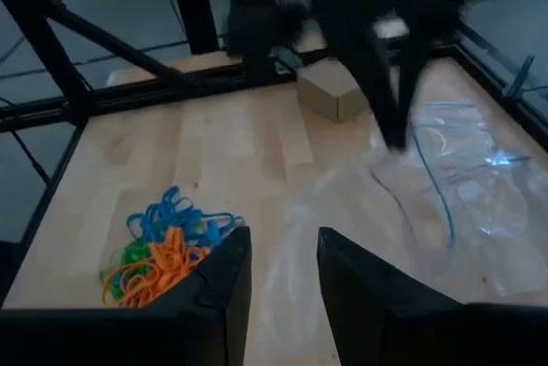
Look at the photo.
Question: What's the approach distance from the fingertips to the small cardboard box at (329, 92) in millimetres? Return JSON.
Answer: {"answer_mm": 431}

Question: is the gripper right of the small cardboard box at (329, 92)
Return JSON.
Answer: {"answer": false}

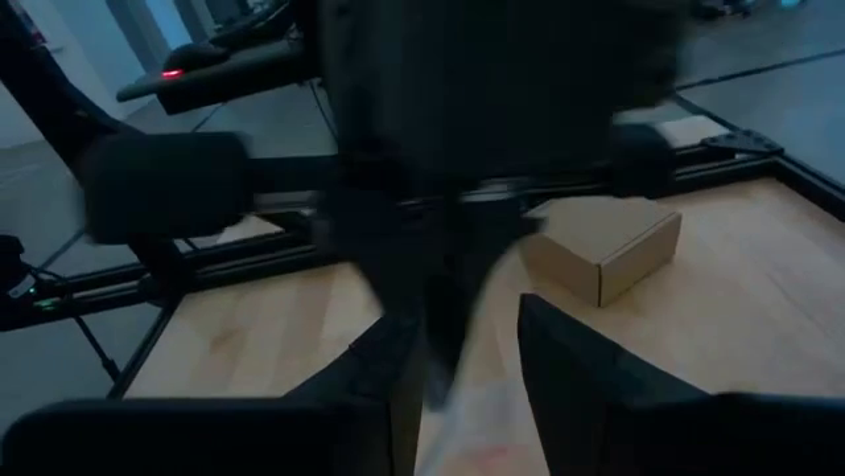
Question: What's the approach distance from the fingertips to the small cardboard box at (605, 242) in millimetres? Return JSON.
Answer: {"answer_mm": 256}

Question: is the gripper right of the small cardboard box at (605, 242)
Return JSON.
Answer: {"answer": false}

